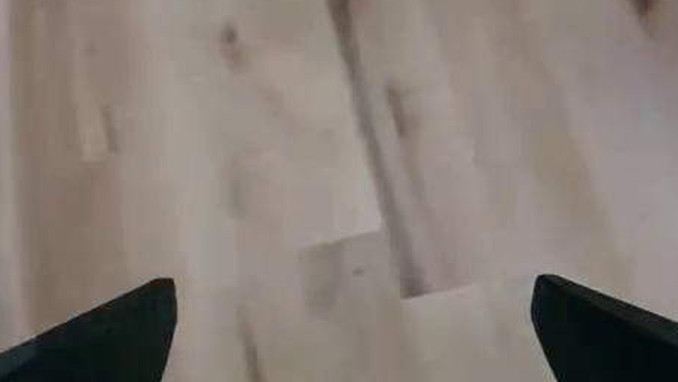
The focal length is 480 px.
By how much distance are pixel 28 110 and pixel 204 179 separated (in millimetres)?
104

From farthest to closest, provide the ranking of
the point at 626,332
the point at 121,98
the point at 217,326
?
the point at 121,98 > the point at 217,326 > the point at 626,332

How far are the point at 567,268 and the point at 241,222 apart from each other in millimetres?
140

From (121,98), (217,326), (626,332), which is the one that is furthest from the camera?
(121,98)

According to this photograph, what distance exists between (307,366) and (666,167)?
172 millimetres

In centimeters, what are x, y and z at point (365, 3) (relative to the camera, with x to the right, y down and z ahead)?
(1.2, -9.1, 23.9)

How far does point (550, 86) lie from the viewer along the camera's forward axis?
0.22 m

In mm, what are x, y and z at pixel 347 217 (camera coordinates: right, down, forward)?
(3, 12, 214)

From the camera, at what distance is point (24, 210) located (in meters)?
0.23

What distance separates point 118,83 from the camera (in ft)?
0.78

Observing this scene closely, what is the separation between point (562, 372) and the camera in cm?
9.7

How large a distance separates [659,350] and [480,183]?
0.465ft

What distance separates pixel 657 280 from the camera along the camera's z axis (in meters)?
0.20

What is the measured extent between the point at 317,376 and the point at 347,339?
2.0 centimetres

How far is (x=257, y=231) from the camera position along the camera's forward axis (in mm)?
216

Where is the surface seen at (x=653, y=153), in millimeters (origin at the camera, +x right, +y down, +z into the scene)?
(132, -15, 212)

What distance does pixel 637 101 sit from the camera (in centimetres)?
21.7

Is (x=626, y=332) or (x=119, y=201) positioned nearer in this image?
(x=626, y=332)

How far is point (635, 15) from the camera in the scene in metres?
0.23

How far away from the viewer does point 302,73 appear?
0.23 metres

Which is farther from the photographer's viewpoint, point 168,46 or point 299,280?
point 168,46

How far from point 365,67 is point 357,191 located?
60 millimetres

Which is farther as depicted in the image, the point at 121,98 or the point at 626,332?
the point at 121,98
